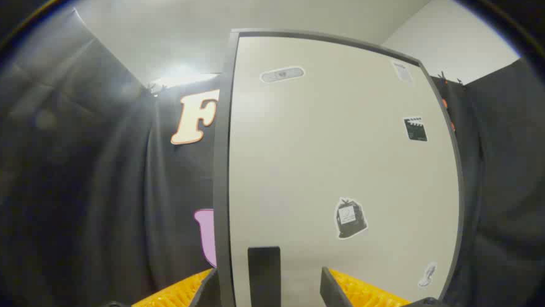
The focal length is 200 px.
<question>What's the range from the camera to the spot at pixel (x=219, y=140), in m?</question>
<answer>0.242 metres</answer>
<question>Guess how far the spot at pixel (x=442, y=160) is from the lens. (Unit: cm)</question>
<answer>26.7 centimetres</answer>
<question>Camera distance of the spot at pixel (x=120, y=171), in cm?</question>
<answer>69.3 centimetres</answer>
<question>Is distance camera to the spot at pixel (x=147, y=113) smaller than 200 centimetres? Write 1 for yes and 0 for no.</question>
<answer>1</answer>
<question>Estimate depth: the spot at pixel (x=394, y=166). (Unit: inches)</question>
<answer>10.0 inches</answer>
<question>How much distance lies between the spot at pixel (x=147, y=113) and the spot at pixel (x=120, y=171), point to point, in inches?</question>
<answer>14.7 inches</answer>
